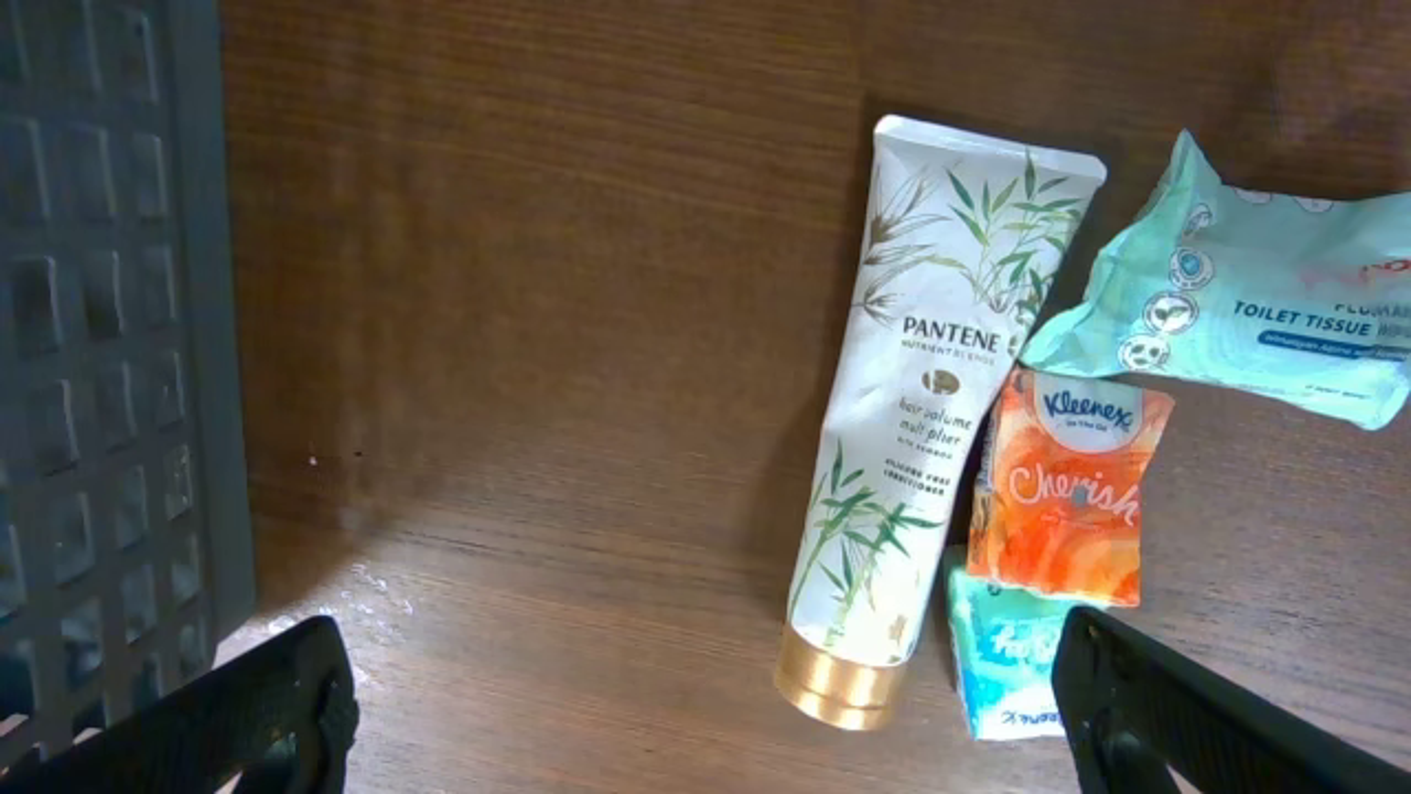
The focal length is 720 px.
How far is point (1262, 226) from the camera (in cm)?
22.4
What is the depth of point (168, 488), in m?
0.26
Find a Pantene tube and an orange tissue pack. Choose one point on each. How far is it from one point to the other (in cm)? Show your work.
Pantene tube: pixel (977, 201), depth: about 23.4 cm
Orange tissue pack: pixel (1074, 428), depth: about 23.9 cm
Gap in the image plane: about 8.2 cm
Depth gap = 23.9 - 23.4 = 0.5 cm
Distance = sqrt(gap in the image plane^2 + depth gap^2) = sqrt(8.2^2 + 0.5^2) = 8.2 cm
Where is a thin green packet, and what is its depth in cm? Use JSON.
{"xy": [1246, 296], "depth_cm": 21.0}
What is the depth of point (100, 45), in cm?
21.3
